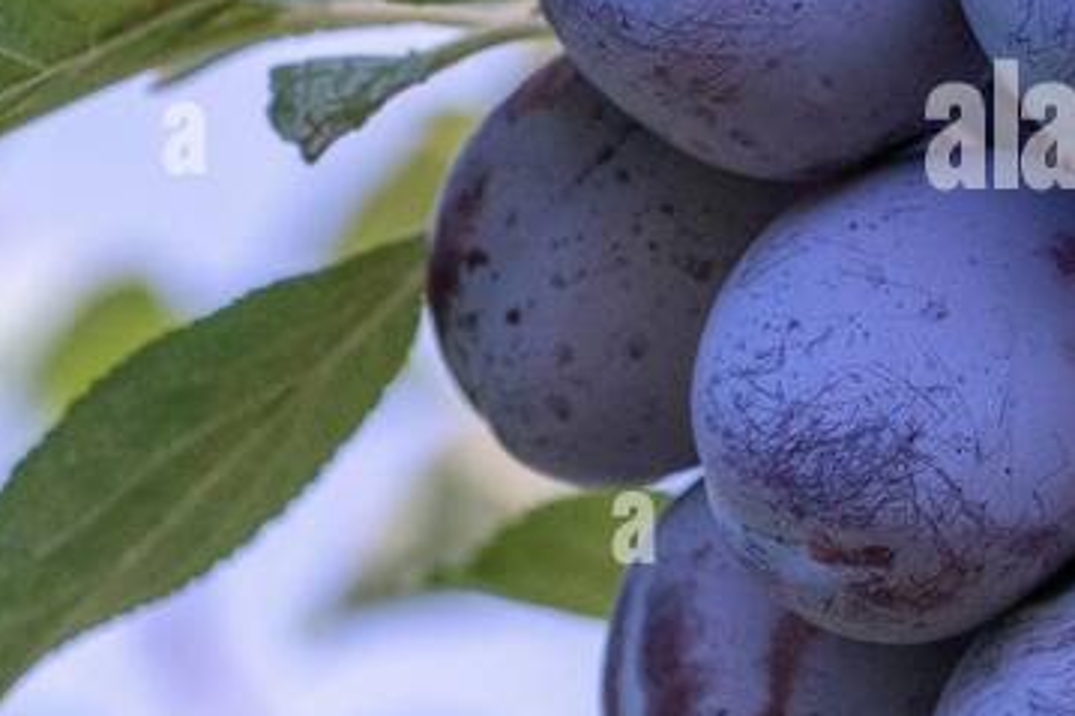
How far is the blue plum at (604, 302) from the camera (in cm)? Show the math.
Edges: (636, 125), (517, 463)
True size: about 2.6 cm
Size in the image = sqrt((636 - 517)^2 + (463 - 125)^2) = 358 px
Focal length: about 12050 px
Distance from the camera = focal length * true size / size in the image = 12050 * 2.6 / 358 = 87.5 cm
